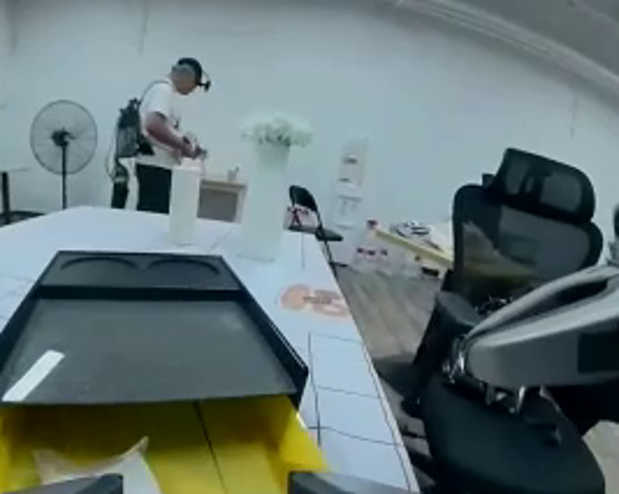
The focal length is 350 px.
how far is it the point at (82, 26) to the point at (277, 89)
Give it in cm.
242.4cm.
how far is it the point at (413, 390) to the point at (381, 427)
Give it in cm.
71.8cm.
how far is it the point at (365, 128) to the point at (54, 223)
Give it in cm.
348.7cm.
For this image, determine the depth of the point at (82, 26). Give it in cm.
327.0cm.
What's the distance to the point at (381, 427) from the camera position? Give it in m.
0.294m.
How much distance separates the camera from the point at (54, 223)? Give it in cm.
74.3cm.
